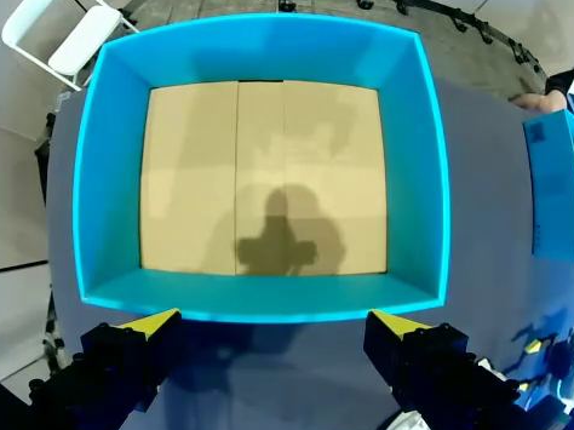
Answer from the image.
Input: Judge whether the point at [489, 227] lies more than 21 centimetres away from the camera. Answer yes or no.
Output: Yes.
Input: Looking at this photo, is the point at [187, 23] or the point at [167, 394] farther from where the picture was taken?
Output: The point at [167, 394].
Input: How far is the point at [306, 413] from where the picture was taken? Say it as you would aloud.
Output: Thirty-four centimetres.
